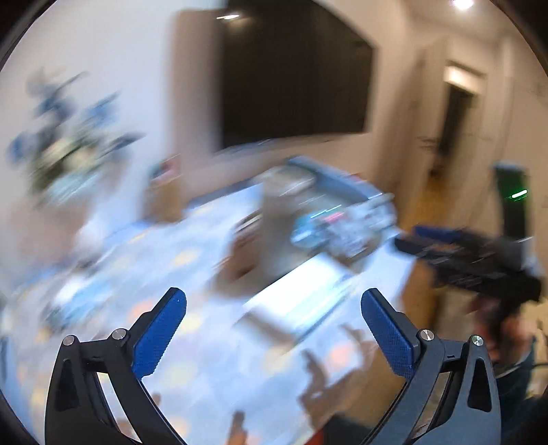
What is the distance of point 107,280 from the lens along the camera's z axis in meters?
0.319

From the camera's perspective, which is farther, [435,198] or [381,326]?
[435,198]

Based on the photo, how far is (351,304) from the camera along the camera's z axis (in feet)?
1.113

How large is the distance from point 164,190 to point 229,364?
373 millimetres

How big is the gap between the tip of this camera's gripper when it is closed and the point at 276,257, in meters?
0.174

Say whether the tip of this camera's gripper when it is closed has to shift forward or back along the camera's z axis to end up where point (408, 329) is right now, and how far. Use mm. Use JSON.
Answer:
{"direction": "back", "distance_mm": 64}

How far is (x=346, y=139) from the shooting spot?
3.608ft

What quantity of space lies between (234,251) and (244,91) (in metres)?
0.372

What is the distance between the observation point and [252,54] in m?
0.375

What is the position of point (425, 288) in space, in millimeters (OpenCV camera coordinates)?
(1255, 486, 1330)

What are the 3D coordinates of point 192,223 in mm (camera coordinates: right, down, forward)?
(-191, -13, 485)

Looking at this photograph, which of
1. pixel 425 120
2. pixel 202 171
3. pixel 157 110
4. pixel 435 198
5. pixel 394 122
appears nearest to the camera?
pixel 157 110

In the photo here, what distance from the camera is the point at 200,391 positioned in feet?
0.684

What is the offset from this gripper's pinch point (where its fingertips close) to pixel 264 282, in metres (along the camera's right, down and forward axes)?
(-0.011, 0.057, 0.218)

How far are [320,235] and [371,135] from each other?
1385 mm

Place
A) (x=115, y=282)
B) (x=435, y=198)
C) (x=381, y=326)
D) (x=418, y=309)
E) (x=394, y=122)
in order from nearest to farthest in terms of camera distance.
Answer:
(x=381, y=326) → (x=115, y=282) → (x=418, y=309) → (x=394, y=122) → (x=435, y=198)

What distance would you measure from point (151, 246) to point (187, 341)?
237mm

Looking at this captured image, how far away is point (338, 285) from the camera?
1.016 feet

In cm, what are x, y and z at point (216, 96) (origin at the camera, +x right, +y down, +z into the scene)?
(-12.1, -29.0, 38.4)

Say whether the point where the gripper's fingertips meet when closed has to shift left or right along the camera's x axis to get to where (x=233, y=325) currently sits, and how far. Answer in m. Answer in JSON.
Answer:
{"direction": "left", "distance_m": 0.060}

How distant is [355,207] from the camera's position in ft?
1.596

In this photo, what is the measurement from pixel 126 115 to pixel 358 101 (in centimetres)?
94.2

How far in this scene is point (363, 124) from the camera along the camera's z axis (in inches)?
37.54

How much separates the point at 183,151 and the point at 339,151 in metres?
0.911

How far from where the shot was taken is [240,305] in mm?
328

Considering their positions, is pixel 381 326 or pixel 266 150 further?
pixel 266 150

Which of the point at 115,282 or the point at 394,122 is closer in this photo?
the point at 115,282
